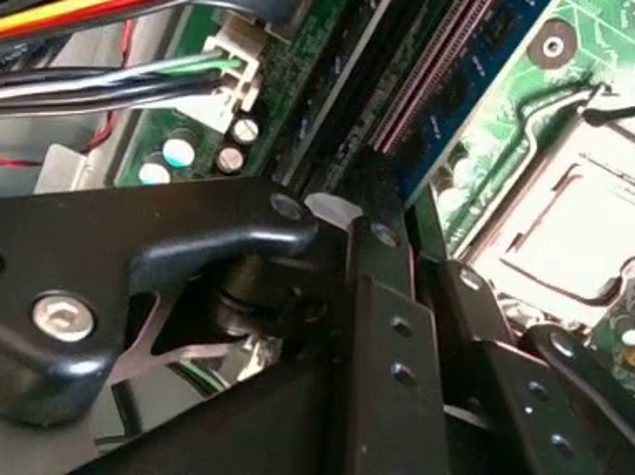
(1) Compute the norm of the vector from the spot at (x=251, y=123) to the spot at (x=45, y=291). [centimeters]
Solution: 9.1
(2) What depth does the camera see the spot at (x=334, y=445) at? [centimeters]
Solution: 7.6
(3) Quick one: the spot at (x=45, y=291) nearer the lens than the spot at (x=240, y=294)?
Solution: Yes
(4) Estimate how far from the lens the spot at (x=251, y=123) is. [centimeters]
Solution: 15.8
(5) Which has the larger distance to the camera, the spot at (x=72, y=342) or the spot at (x=457, y=115)?
Solution: spot at (x=457, y=115)
(6) Tell me how far into the scene the spot at (x=153, y=151) sits, measured from the camera. [centimeters]
Solution: 17.3
